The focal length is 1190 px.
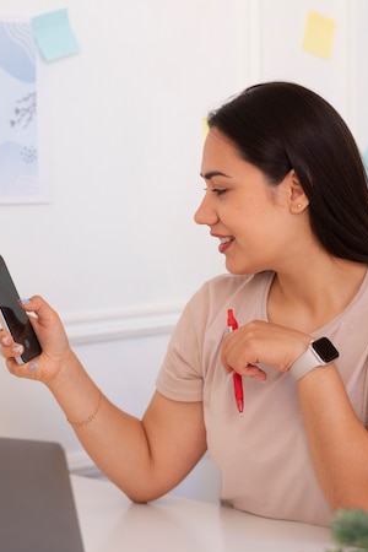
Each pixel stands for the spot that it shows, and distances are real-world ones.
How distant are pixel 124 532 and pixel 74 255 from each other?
785 millimetres

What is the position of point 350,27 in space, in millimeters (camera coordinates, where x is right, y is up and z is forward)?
(388, 580, 2779)

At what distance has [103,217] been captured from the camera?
7.76 ft

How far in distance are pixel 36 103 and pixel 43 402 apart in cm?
57

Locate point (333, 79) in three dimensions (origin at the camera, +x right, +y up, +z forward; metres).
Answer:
(0.35, 0.46, 2.77)

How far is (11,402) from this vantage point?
88.6 inches

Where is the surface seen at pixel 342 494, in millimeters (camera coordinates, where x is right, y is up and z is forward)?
(220, -303, 1634)

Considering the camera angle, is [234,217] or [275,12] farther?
[275,12]

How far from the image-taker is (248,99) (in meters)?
1.84

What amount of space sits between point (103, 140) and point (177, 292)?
369 mm

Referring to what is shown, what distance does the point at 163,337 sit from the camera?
2.49 m

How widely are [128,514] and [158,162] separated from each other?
895 millimetres

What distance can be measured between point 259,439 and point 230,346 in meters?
0.15

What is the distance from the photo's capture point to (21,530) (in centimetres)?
124

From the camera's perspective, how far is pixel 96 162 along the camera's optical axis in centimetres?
234

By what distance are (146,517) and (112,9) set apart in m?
1.06

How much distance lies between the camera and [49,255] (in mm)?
2286

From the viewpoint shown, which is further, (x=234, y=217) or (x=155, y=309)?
(x=155, y=309)

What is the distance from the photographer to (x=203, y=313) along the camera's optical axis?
76.1 inches

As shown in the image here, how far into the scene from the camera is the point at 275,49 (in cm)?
263

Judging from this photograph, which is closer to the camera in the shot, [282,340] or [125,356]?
[282,340]
